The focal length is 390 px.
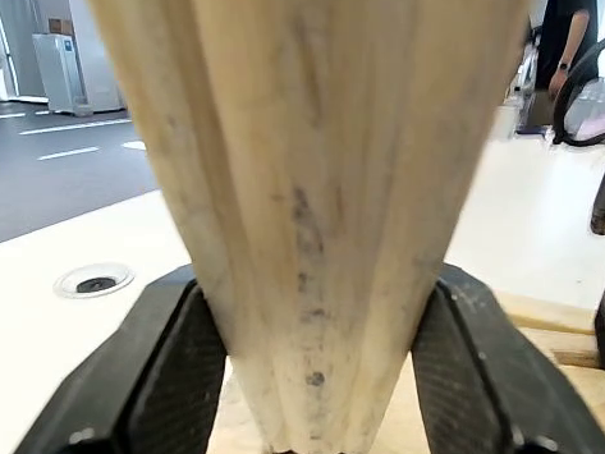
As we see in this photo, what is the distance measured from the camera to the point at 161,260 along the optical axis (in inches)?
13.89

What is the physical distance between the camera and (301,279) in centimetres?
6.2

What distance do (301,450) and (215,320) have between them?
59 mm

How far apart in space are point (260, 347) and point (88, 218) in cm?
42.3

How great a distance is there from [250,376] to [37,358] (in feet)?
0.698

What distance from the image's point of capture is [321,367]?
79 mm

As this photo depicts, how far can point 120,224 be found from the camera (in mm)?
425

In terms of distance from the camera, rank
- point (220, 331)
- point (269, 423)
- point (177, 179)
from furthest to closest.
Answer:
point (269, 423) > point (220, 331) > point (177, 179)

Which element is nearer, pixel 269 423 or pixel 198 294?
pixel 198 294

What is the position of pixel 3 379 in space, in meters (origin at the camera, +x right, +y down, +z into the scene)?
(-0.165, 0.084, 0.221)

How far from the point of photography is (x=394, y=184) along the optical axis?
2.02 inches

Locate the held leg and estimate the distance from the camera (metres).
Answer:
[305, 175], 0.051 metres

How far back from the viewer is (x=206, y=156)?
52mm

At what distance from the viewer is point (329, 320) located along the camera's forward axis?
6.8 centimetres

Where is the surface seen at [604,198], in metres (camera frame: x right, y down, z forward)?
(0.167, -0.016, 0.205)

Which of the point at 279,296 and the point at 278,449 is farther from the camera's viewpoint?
the point at 278,449

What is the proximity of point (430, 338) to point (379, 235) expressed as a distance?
0.097ft

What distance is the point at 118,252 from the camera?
365 mm
